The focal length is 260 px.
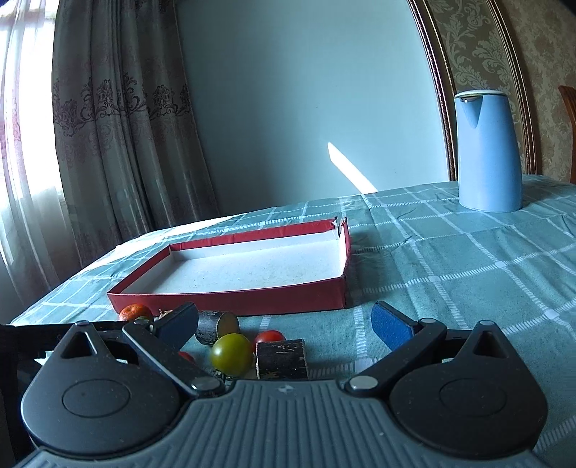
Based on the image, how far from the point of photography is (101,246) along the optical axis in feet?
3.163

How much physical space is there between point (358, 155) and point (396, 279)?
3.152ft

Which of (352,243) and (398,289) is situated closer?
(398,289)

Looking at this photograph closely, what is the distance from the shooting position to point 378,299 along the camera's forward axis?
25.6cm

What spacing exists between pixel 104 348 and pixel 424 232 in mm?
420

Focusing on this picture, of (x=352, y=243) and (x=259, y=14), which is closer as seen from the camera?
(x=352, y=243)

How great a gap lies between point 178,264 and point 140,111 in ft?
3.125

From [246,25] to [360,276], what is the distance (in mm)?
1431

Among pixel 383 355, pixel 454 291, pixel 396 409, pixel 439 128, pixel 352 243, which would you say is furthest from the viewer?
pixel 439 128

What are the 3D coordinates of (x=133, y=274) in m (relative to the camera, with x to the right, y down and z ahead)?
(-0.239, 0.054, 0.377)

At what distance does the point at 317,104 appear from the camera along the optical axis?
3.653ft

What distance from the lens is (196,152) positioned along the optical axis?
1.409 metres

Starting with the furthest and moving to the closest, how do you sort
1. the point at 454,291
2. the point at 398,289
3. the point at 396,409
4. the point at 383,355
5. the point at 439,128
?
the point at 439,128 > the point at 398,289 > the point at 454,291 > the point at 383,355 > the point at 396,409

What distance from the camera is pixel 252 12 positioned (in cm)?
103.5

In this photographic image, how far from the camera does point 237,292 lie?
0.264 metres

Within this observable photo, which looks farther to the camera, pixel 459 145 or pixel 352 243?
pixel 459 145

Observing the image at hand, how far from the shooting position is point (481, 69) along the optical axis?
672mm

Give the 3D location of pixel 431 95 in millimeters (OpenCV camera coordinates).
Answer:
(603, -595, 876)

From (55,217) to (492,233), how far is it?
1281mm

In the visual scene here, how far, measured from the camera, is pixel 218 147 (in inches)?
54.74

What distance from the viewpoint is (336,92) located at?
3.467ft

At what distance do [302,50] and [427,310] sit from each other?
49.71 inches

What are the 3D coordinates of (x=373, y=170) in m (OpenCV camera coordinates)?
(0.392, -0.305, 1.119)
